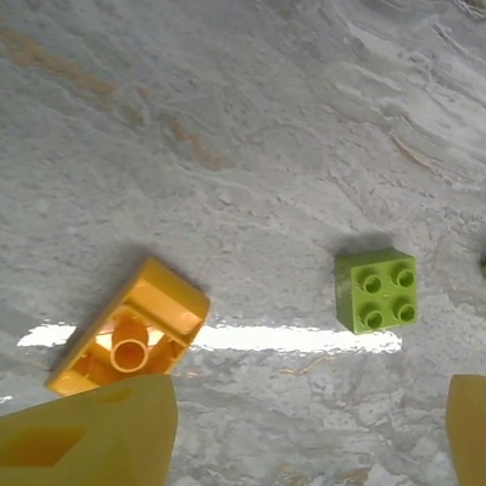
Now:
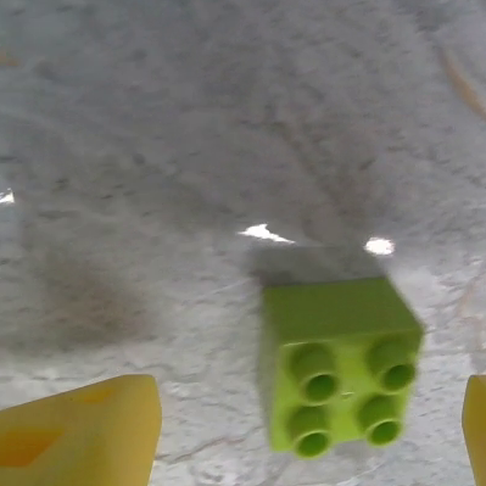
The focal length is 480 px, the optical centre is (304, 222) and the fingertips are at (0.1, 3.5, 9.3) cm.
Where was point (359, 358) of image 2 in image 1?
[388, 274]
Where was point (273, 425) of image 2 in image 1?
[353, 318]
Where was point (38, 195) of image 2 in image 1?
[239, 219]
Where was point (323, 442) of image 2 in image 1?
[379, 319]
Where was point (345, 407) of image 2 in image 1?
[385, 304]
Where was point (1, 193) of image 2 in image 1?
[226, 219]
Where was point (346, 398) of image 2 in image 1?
[385, 299]
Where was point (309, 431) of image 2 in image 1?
[372, 312]
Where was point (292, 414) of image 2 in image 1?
[362, 308]
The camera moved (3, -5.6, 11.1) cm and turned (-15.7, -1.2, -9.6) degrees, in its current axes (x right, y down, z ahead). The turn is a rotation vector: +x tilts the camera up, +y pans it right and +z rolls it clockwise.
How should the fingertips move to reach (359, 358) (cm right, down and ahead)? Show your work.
Match in image 1: (388, 274)
Lens distortion: small
Without the rotation = (388, 274) rotated by (15.7, 1.2, 9.6) degrees = (400, 156)
Parallax in y = 156 - 358 = -202 px
Pixels from centre = 156 - 222 = -66 px
Depth = (focal length * move down - pixels from centre * move ahead) / parallax = (480 * (-5.6) - (-66) * 11.1) / (-202) = (-2688 - (-732.6)) / (-202) = -1955.4 / (-202) = 9.7 cm
Right of the camera = (x - centre x) * depth / focal length = (359 - 304) * 9.7 / 480 = 1.1 cm
Down from the camera = (y - centre y) * depth / focal length = (358 - 222) * 9.7 / 480 = 2.7 cm
From the fingertips = (right, down, depth) - fingertips = (1.1, 2.7, 9.7) - (0.1, 3.5, 9.3) = (1.0, -0.8, 0.4) cm
Would the fingertips close on that exact spot? maybe
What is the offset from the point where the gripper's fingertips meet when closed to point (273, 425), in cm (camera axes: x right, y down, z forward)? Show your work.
Match in image 1: (353, 318)
Lens distortion: small
Without the rotation = (353, 318) rotated by (15.7, 1.2, 9.6) degrees = (357, 193)
Parallax in y = 193 - 425 = -232 px
Pixels from centre = 193 - 222 = -29 px
Depth = (focal length * move down - pixels from centre * move ahead) / parallax = (480 * (-5.6) - (-29) * 11.1) / (-232) = (-2688 - (-321.9)) / (-232) = -2366.1 / (-232) = 10.2 cm
Right of the camera = (x - centre x) * depth / focal length = (273 - 304) * 10.2 / 480 = -0.7 cm
Down from the camera = (y - centre y) * depth / focal length = (425 - 222) * 10.2 / 480 = 4.3 cm
From the fingertips = (right, down, depth) - fingertips = (-0.7, 4.3, 10.2) - (0.1, 3.5, 9.3) = (-0.8, 0.8, 0.9) cm
Would the fingertips close on that exact spot? maybe
